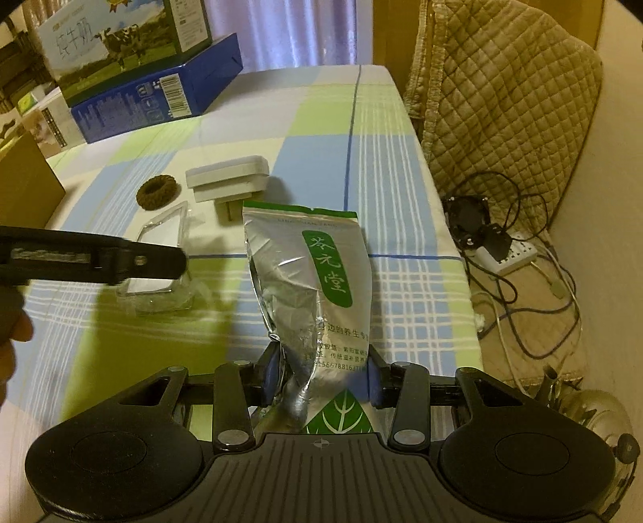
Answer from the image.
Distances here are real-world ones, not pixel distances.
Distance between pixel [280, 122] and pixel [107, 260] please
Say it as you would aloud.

Thirty-one centimetres

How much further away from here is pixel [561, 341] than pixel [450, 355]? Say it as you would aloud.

Thirty centimetres

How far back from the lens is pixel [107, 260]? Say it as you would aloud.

Eleven centimetres

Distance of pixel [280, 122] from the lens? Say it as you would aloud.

Thirty-five centimetres

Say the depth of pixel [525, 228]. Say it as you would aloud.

Sixty centimetres

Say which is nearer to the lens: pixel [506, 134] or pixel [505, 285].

Pixel [506, 134]

